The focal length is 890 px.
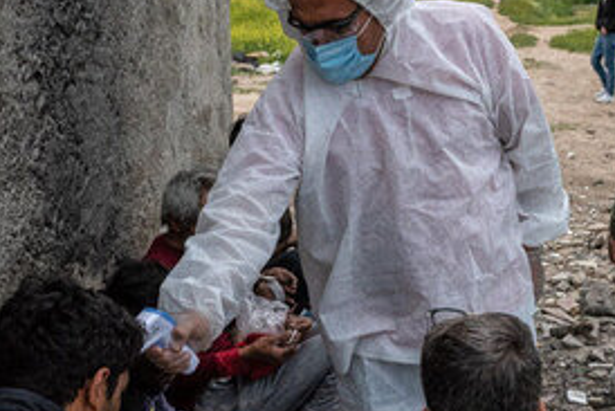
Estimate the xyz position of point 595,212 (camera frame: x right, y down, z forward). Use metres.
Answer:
(2.13, 0.05, 6.41)

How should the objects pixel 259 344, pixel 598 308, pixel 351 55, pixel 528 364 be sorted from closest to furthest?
pixel 528 364, pixel 351 55, pixel 259 344, pixel 598 308

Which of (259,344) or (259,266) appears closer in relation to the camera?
(259,266)

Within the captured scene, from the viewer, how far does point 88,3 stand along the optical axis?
264 cm

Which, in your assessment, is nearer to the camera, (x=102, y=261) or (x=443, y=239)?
(x=443, y=239)

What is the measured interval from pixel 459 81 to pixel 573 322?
253cm

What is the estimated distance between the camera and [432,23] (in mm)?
2120

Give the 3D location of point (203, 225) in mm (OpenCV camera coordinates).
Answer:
(-242, 48, 2103)

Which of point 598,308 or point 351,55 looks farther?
point 598,308

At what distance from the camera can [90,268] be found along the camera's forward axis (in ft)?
9.05

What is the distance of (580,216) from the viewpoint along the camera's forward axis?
20.8 ft

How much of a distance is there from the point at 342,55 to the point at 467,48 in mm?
314

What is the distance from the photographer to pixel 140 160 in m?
3.14

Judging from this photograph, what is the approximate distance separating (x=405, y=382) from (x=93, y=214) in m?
1.15

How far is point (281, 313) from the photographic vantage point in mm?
3152

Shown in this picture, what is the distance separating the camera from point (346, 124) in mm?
2102

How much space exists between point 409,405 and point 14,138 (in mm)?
1166

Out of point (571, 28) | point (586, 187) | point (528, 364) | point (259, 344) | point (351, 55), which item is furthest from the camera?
point (571, 28)

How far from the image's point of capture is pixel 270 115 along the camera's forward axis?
7.08 feet

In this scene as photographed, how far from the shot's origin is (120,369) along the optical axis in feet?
6.16

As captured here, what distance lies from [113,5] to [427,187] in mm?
1311

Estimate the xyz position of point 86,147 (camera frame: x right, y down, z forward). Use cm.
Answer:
(-64, -17, 266)

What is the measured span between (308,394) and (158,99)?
1.19 metres
